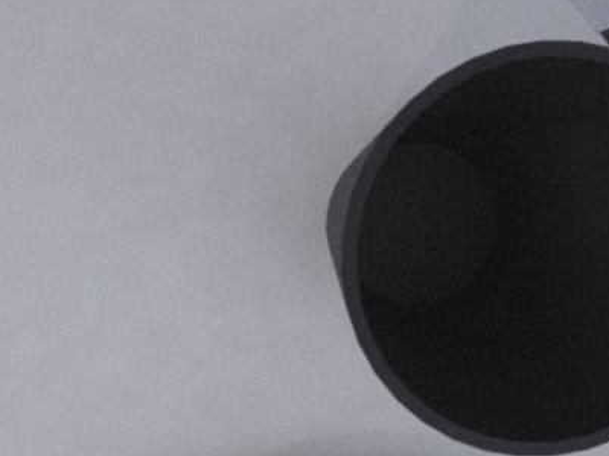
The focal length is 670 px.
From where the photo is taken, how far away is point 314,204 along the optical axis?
217 millimetres

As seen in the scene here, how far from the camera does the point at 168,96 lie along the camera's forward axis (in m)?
0.208

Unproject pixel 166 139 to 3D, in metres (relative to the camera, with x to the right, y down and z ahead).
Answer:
(-0.043, -0.028, 0.209)

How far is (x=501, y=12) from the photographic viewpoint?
220 mm

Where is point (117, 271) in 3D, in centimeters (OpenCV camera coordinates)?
(-5.9, 1.4, 21.0)

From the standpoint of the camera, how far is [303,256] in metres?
0.218

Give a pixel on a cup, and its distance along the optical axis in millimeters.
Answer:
[541, 248], 198 millimeters

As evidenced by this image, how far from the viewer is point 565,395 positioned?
0.153m

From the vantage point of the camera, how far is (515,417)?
0.483 ft

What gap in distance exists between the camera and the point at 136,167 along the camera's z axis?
0.208 meters

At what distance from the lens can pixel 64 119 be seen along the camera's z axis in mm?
204
